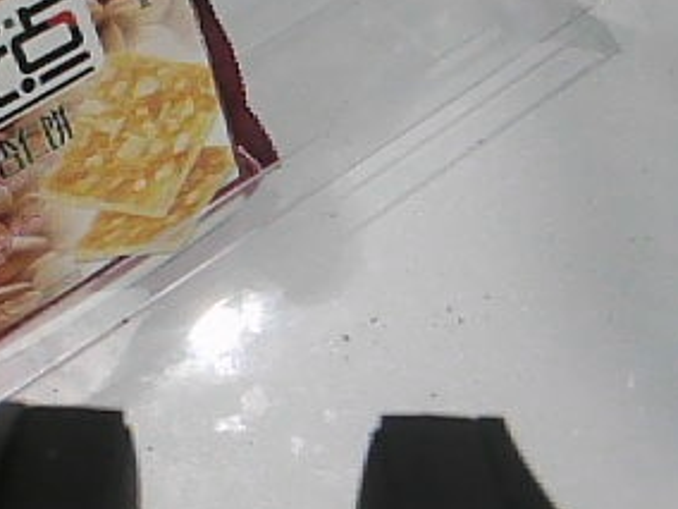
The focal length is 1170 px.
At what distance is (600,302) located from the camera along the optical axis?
0.419 meters

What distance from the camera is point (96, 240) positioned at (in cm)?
38.6

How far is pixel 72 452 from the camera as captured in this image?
0.104 m

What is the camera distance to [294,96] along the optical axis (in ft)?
1.545

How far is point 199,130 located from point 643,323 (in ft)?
0.548

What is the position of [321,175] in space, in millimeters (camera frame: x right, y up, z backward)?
(-7, 30, -448)

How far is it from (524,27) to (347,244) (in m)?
0.135

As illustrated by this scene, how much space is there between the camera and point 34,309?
0.382m

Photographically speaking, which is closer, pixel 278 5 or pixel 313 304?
pixel 313 304

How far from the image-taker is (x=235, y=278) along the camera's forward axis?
42.0 cm

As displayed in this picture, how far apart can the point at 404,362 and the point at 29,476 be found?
1.010 ft

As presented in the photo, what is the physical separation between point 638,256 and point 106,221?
0.191 meters

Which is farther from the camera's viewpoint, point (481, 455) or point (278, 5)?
point (278, 5)

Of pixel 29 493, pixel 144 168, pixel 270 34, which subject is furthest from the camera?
pixel 270 34

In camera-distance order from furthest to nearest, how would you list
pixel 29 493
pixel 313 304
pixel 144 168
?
pixel 313 304, pixel 144 168, pixel 29 493

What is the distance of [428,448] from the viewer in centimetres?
11.0

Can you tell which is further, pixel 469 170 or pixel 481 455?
pixel 469 170

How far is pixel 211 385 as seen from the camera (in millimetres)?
396

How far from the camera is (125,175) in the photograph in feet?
1.251

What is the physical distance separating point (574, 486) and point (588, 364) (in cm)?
4.5

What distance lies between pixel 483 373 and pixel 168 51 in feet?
0.495

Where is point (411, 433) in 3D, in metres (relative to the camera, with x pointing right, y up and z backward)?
(0.007, -0.017, -0.112)

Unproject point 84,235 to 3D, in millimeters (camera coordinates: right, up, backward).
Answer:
(-84, 6, -382)
